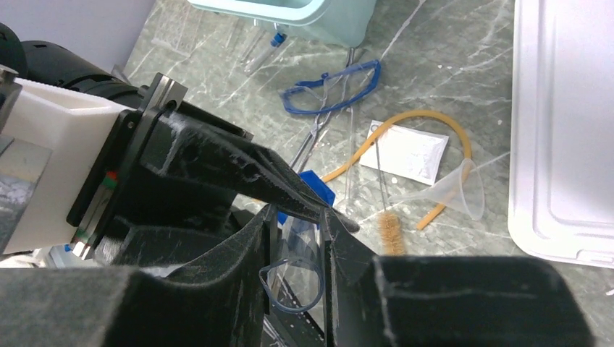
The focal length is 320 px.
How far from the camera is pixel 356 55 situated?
0.420 m

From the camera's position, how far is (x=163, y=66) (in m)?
0.628

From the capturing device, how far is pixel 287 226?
0.174 metres

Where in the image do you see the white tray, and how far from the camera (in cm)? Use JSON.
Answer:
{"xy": [557, 108], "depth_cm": 29.9}

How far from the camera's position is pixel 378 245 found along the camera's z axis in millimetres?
398

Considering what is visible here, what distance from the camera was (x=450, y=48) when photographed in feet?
1.189

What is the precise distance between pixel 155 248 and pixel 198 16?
1.879 feet

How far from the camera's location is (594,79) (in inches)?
11.28

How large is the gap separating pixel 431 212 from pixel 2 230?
0.357 m

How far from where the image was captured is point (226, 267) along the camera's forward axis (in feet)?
0.243

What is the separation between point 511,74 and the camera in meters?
0.332

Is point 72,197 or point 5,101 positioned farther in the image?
point 72,197

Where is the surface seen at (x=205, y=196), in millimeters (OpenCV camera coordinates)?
(-57, 13, 168)

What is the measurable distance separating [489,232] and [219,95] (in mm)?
458

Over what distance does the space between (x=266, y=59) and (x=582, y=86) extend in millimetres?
397

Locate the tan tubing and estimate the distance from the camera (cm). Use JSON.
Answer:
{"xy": [465, 139], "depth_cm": 34.8}

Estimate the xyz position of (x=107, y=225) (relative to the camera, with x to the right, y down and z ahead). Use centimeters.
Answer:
(-7.9, 2.1, 12.0)

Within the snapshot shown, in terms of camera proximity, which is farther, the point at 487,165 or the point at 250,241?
the point at 487,165

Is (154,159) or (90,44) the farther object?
(90,44)
